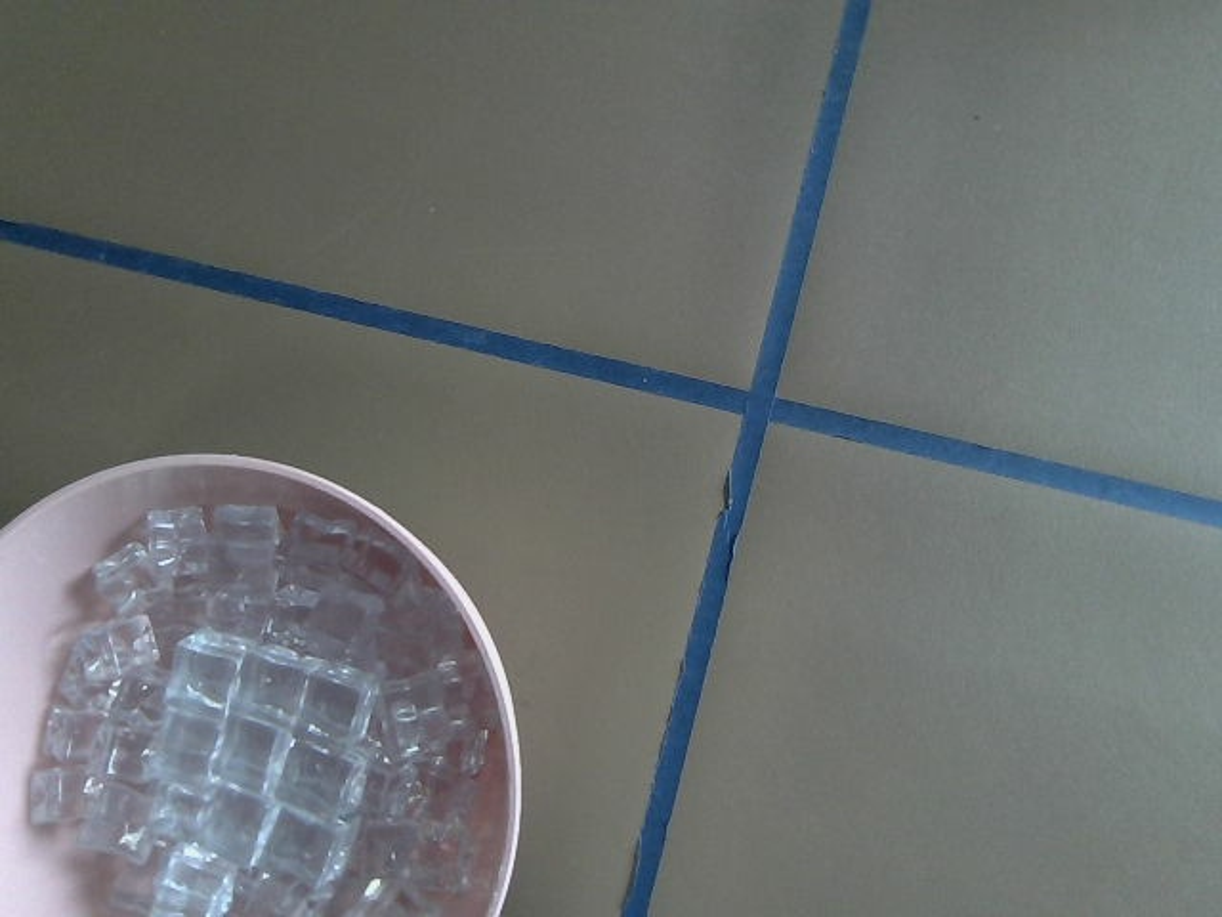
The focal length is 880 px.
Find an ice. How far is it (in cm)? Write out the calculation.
Pixel: (58, 788)
Endpoints: (29, 795), (86, 795)
Span in the image = 86 - 29 = 57 px
Physical span ≈ 2.2 cm
Distance from the camera = focal length · physical span / span in the image = 880 · 2.2 / 57 = 34.0 cm
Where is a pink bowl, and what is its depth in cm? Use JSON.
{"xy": [52, 543], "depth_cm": 29.5}
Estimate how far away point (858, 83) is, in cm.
36.4
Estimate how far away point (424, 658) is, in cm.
30.9
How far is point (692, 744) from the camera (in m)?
0.355
